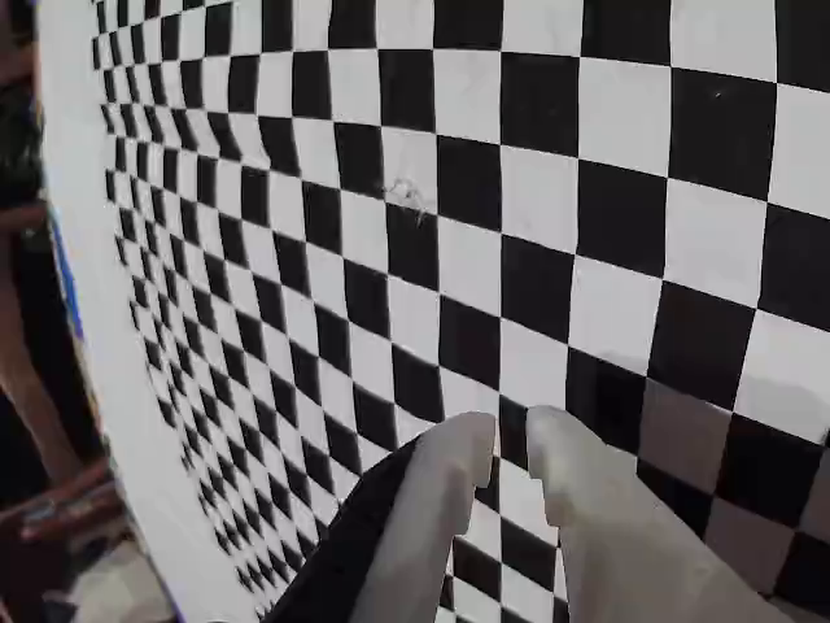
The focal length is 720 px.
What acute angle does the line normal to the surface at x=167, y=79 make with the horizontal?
90°

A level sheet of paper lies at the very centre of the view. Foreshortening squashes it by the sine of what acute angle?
37°

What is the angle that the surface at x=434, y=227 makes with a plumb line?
90°

